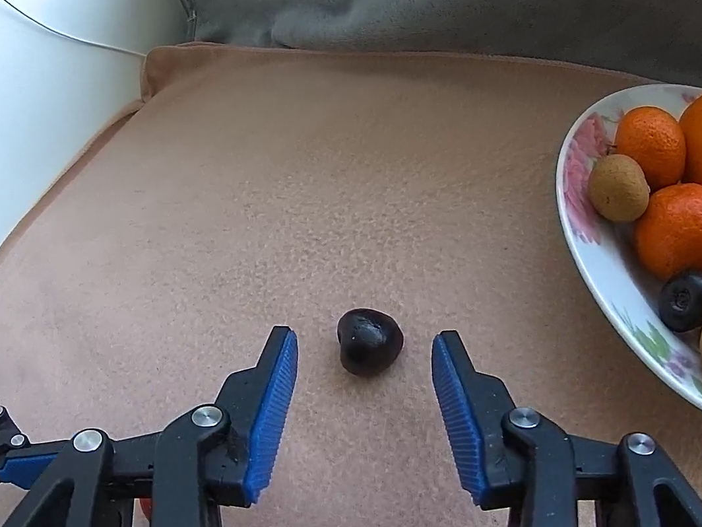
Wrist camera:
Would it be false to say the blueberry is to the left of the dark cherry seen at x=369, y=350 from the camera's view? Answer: Yes.
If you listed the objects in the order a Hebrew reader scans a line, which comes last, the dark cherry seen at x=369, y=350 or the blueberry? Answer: The dark cherry.
